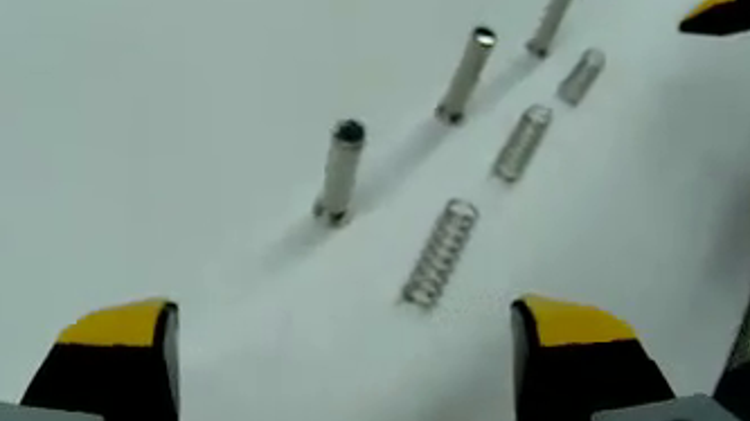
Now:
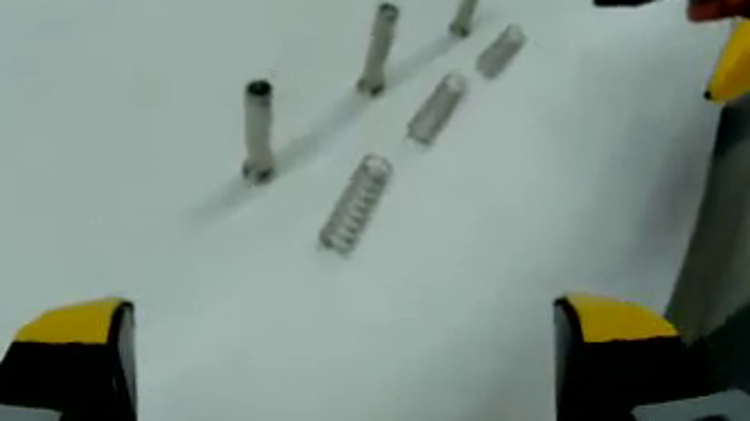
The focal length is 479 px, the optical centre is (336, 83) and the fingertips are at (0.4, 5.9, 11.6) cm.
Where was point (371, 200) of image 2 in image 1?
[456, 250]
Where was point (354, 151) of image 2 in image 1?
[436, 192]
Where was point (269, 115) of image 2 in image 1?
[356, 160]
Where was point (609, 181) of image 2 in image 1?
[686, 226]
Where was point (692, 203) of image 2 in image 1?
out of view
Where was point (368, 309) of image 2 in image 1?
[451, 371]
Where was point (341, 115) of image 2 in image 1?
[419, 146]
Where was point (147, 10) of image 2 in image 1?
[199, 9]
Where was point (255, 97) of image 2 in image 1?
[344, 142]
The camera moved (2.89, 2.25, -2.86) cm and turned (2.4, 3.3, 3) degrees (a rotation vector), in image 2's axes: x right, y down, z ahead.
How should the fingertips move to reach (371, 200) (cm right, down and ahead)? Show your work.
In image 1: (456, 250)
Lens distortion: too large to triangulate
Estimated depth ≈ 22.5 cm
Right of the camera = (x − centre x) × depth / focal length = (371 − 336) × 22.5 / 479 = 1.6 cm
Down from the camera = (y − centre y) × depth / focal length = (200 − 83) × 22.5 / 479 = 5.5 cm
Offset = (right, down, depth) − fingertips = (1.6, 5.5, 22.5) − (0.4, 5.9, 11.6) = (1.2, -0.4, 10.9) cm
Would closing now pinch that exact spot? no
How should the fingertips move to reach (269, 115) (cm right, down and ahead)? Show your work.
In image 1: (356, 160)
Lens distortion: small
Corrected for the turn = (356, 160) rotated by (-2.4, -3.3, -3) degrees = (333, 180)
Disparity in y = 180 − 115 = 65 px
Pixels from centre = 180 − 83 = 97 px
Depth = (focal length × move down − pixels from centre × move ahead) / disparity = (479 × 2.25 − 97 × (-2.86)) / 65 = (1077.75 − (-277.42)) / 65 = 1355.17 / 65 = 20.8 cm
Right of the camera = (x − centre x) × depth / focal length = (269 − 336) × 20.8 / 479 = -2.9 cm
Down from the camera = (y − centre y) × depth / focal length = (115 − 83) × 20.8 / 479 = 1.4 cm
Offset = (right, down, depth) − fingertips = (-2.9, 1.4, 20.8) − (0.4, 5.9, 11.6) = (-3.3, -4.5, 9.2) cm
Would closing now pinch that exact spot? no
